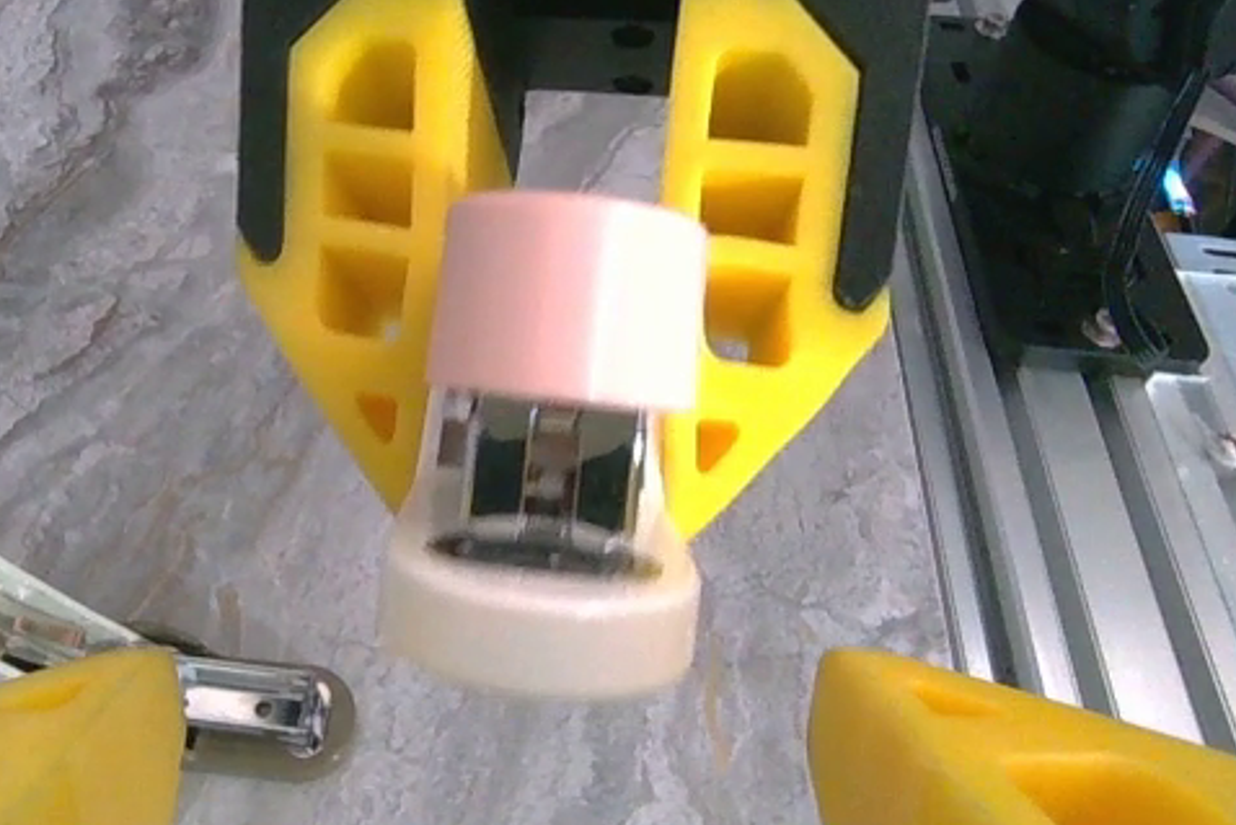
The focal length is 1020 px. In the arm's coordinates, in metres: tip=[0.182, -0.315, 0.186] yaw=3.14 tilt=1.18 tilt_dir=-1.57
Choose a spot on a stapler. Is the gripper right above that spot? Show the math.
Stapler: at (546, 456)
Spot straight below the gripper: (494, 709)
Offset right in the picture ≈ 0.005 m
Offset up in the picture ≈ 0.014 m
Picture right, in the arm's axes = (cos(yaw), sin(yaw)) = (cos(3.14), sin(3.14)) = (-1.000, 0.002)
Picture up, in the arm's axes = (-sin(yaw), cos(yaw)) = (-0.002, -1.000)
Move = offset right × picture right + offset up × picture up = 0.005 × (-1.000, 0.002) + 0.014 × (-0.002, -1.000) = (-0.005, -0.014) m
Target = tip + move = (0.182, -0.315) + (-0.005, -0.014) = (0.177, -0.329) m
Length of the move = √((-0.005)² + (-0.014)²) = 0.015 m
Lined up (within 0.02 m)? 0.015 < 0.02, so yes
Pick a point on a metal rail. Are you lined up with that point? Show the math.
Metal rail: at (1089, 484)
Spot straight below the gripper: (494, 709)
Offset right in the picture ≈ 0.182 m
Offset up in the picture ≈ 0.138 m
Picture right, in the arm's axes = (cos(yaw), sin(yaw)) = (cos(3.14), sin(3.14)) = (-1.000, 0.002)
Picture up, in the arm's axes = (-sin(yaw), cos(yaw)) = (-0.002, -1.000)
Move = offset right × picture right + offset up × picture up = 0.182 × (-1.000, 0.002) + 0.138 × (-0.002, -1.000) = (-0.182, -0.138) m
Target = tip + move = (0.182, -0.315) + (-0.182, -0.138) = (0.000, -0.453) m
Length of the move = √((-0.182)² + (-0.138)²) = 0.228 m
Lined up (within 0.02 m)? 0.228 ≥ 0.02, so no
